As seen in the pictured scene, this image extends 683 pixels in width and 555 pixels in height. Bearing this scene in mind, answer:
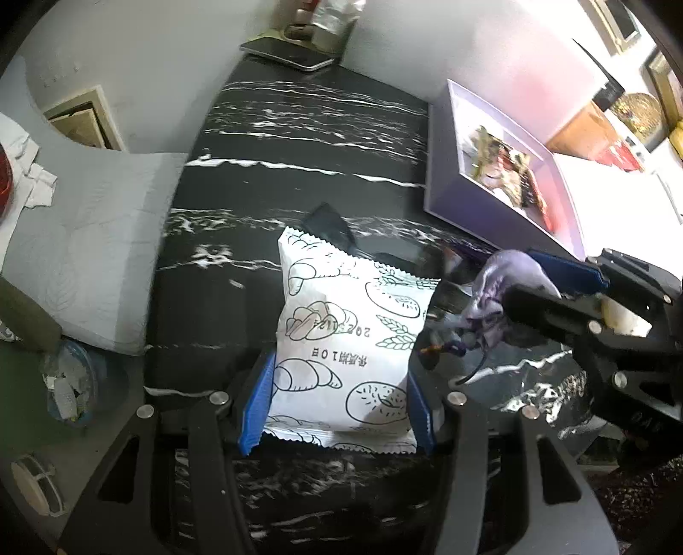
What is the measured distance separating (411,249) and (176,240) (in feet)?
0.619

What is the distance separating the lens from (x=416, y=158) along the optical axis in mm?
261

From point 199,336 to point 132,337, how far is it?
1.248 feet

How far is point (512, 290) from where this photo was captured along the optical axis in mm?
98

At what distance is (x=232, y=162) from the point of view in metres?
0.203

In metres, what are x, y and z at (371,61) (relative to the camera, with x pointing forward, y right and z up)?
(0.287, 0.048, 0.313)

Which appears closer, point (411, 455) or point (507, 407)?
point (411, 455)

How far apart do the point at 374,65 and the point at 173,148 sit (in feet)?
2.013

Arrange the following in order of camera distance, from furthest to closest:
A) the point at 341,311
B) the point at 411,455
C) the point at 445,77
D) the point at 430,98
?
the point at 430,98 → the point at 445,77 → the point at 411,455 → the point at 341,311

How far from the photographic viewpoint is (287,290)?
0.115m

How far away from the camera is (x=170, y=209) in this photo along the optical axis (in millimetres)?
176

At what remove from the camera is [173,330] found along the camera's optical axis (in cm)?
14.9

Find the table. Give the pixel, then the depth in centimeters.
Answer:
(299,170), 21.5 centimeters

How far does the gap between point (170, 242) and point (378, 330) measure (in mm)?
164

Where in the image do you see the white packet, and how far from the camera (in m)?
[342,333], 0.096 m

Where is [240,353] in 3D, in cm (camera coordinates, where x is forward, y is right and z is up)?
(15.6, -6.3, -5.0)

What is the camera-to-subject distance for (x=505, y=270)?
0.114 meters

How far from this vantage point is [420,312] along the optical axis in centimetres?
11.0

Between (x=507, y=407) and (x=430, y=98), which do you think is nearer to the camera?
(x=507, y=407)
